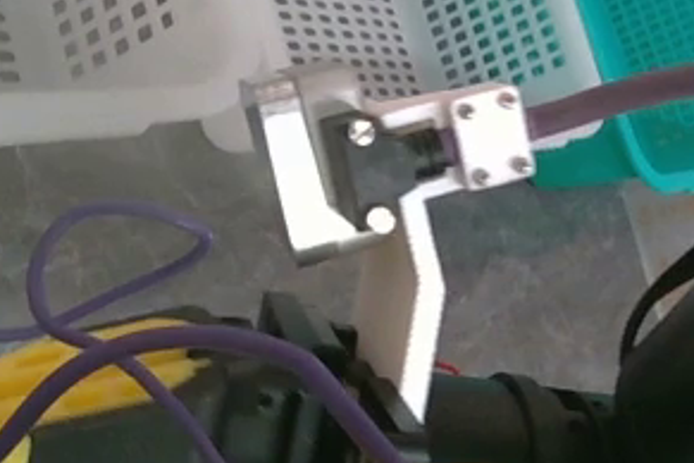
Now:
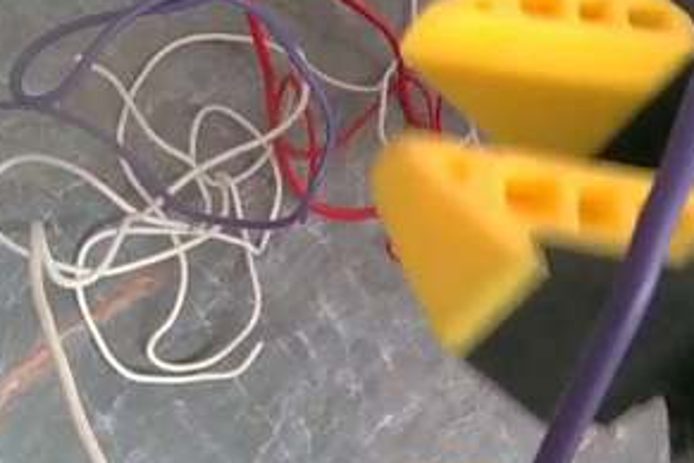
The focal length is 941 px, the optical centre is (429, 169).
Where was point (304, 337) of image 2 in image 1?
out of view
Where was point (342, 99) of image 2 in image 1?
hidden
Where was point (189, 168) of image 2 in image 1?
out of view
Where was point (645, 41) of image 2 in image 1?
hidden
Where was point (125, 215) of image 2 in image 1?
out of view
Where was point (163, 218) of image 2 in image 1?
out of view
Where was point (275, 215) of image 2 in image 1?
out of view
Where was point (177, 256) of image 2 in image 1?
out of view
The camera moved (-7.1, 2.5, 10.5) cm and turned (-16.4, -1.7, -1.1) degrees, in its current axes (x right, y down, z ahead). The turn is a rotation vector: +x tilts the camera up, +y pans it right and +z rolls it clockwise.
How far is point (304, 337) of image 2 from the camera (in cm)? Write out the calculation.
Same point in image 1: out of view, so can't triangulate
Depth by eye ≈ 29.6 cm
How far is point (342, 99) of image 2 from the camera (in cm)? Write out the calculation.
Same point in image 1: hidden, so can't triangulate
Depth by eye ≈ 32.0 cm
